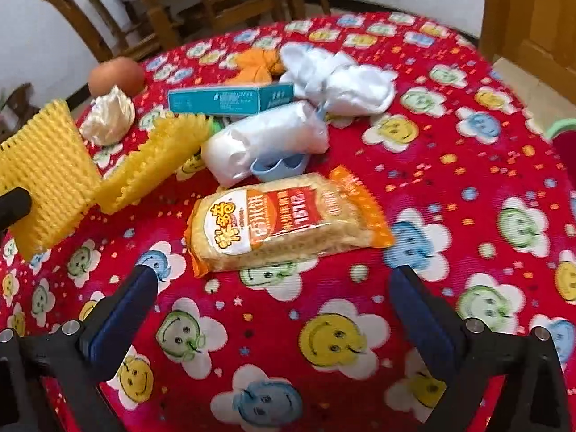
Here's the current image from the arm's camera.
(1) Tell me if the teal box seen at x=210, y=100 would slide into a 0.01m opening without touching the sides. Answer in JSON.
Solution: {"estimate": false}
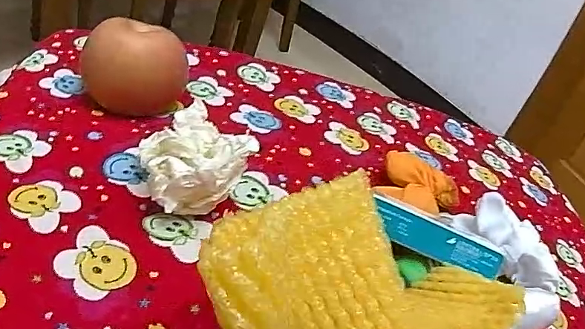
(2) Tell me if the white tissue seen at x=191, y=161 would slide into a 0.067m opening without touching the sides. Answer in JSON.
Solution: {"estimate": true}
